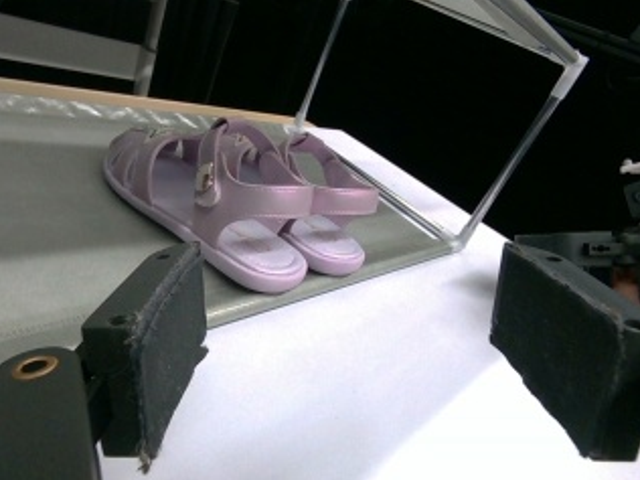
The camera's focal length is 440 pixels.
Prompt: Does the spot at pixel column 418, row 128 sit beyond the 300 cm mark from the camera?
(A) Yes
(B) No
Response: B

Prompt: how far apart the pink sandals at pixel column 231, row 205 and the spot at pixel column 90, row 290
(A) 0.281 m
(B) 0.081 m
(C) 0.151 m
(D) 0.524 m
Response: B

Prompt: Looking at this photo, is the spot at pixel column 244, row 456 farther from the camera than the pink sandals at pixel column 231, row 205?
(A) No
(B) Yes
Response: A

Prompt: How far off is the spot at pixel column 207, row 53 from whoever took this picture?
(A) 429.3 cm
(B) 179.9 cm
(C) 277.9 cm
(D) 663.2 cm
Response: B

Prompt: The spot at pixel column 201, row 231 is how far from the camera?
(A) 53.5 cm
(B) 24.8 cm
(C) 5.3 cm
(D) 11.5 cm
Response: B

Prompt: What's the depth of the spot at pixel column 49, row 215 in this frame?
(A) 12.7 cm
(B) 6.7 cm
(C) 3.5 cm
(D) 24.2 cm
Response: D

